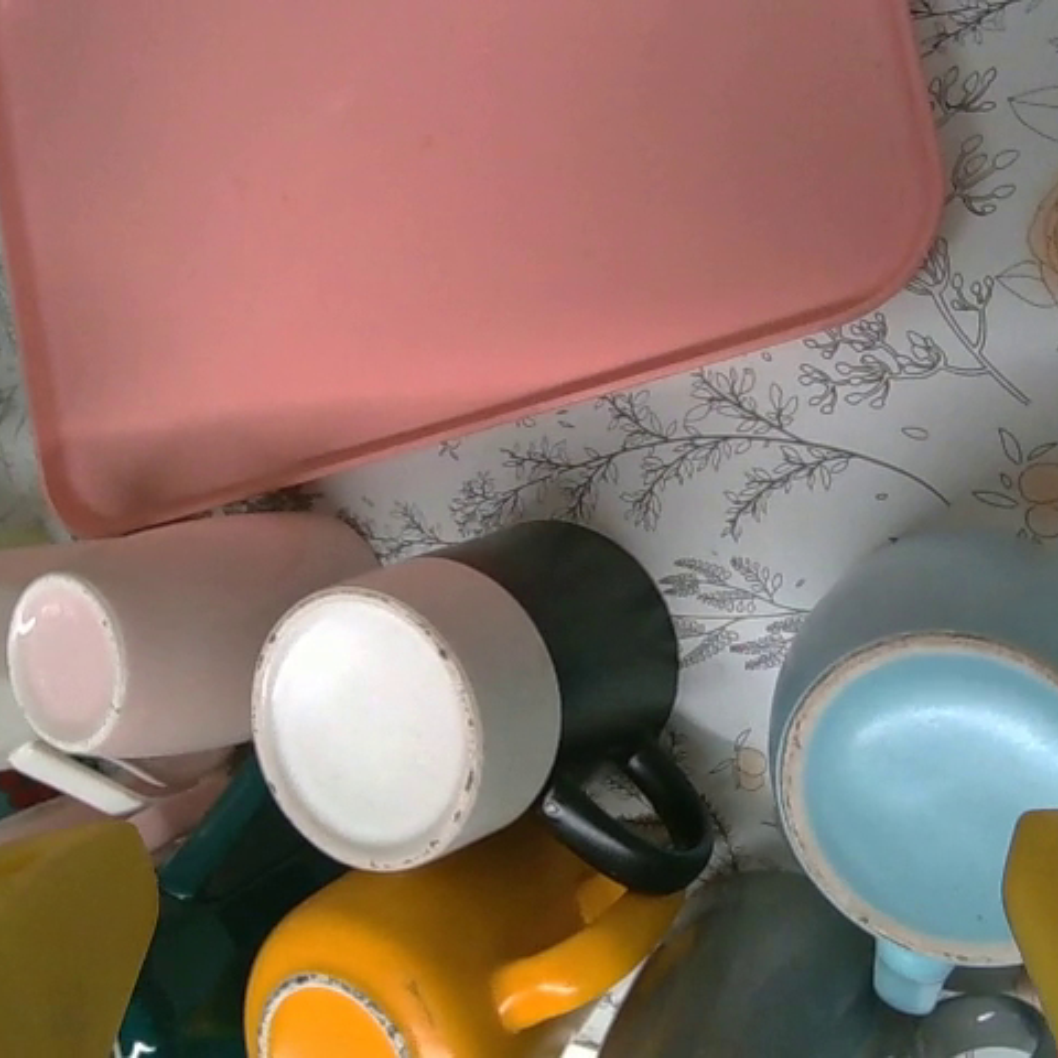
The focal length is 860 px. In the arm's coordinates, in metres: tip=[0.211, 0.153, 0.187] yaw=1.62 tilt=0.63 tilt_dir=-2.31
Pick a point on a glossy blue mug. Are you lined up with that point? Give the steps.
Glossy blue mug: pixel (966, 688)
Going straight down, the gripper lands at: (770, 704)
Offset right in the picture: about 0.035 m
Offset up in the picture: about 0.008 m
Picture right, in the arm's axes = (cos(yaw), sin(yaw)) = (cos(1.62), sin(1.62)) = (-0.049, 0.999)
Picture up, in the arm's axes = (-sin(yaw), cos(yaw)) = (-0.999, -0.049)
Move = offset right * picture right + offset up * picture up = 0.035 * (-0.049, 0.999) + 0.008 * (-0.999, -0.049) = (-0.010, 0.035) m
Target = tip + move = (0.211, 0.153) + (-0.010, 0.035) = (0.201, 0.188) m
Length of the move = sqrt((-0.010)^2 + 0.035^2) = 0.036 m
Lined up (within 0.02 m)? 0.036 >= 0.02, so no
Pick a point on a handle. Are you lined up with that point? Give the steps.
Handle: pixel (646, 869)
Going straight down, the gripper lands at: (770, 704)
Offset right in the picture: about -0.042 m
Offset up in the picture: about -0.052 m
Picture right, in the arm's axes = (cos(yaw), sin(yaw)) = (cos(1.62), sin(1.62)) = (-0.049, 0.999)
Picture up, in the arm's axes = (-sin(yaw), cos(yaw)) = (-0.999, -0.049)
Move = offset right * picture right + offset up * picture up = -0.042 * (-0.049, 0.999) + (-0.052) * (-0.999, -0.049) = (0.054, -0.039) m
Target = tip + move = (0.211, 0.153) + (0.054, -0.039) = (0.265, 0.114) m
Length of the move = sqrt(0.054^2 + (-0.039)^2) = 0.067 m
Lined up (within 0.02 m)? 0.067 >= 0.02, so no
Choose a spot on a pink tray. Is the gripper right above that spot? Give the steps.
Pink tray: pixel (320, 236)
Going straight down, the gripper lands at: (770, 704)
Offset right in the picture: about -0.186 m
Offset up in the picture: about 0.145 m
Picture right, in the arm's axes = (cos(yaw), sin(yaw)) = (cos(1.62), sin(1.62)) = (-0.049, 0.999)
Picture up, in the arm's axes = (-sin(yaw), cos(yaw)) = (-0.999, -0.049)
Move = offset right * picture right + offset up * picture up = -0.186 * (-0.049, 0.999) + 0.145 * (-0.999, -0.049) = (-0.136, -0.193) m
Target = tip + move = (0.211, 0.153) + (-0.136, -0.193) = (0.075, -0.040) m
Length of the move = sqrt((-0.136)^2 + (-0.193)^2) = 0.236 m
Lined up (within 0.02 m)? 0.236 >= 0.02, so no
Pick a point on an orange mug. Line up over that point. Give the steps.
Orange mug: pixel (477, 953)
Going straight down, the gripper lands at: (770, 704)
Offset right in the picture: about -0.079 m
Offset up in the picture: about -0.071 m
Picture right, in the arm's axes = (cos(yaw), sin(yaw)) = (cos(1.62), sin(1.62)) = (-0.049, 0.999)
Picture up, in the arm's axes = (-sin(yaw), cos(yaw)) = (-0.999, -0.049)
Move = offset right * picture right + offset up * picture up = -0.079 * (-0.049, 0.999) + (-0.071) * (-0.999, -0.049) = (0.075, -0.075) m
Target = tip + move = (0.211, 0.153) + (0.075, -0.075) = (0.286, 0.078) m
Length of the move = sqrt(0.075^2 + (-0.075)^2) = 0.106 m
Lined up already (within 0.02 m)? 0.106 >= 0.02, so no
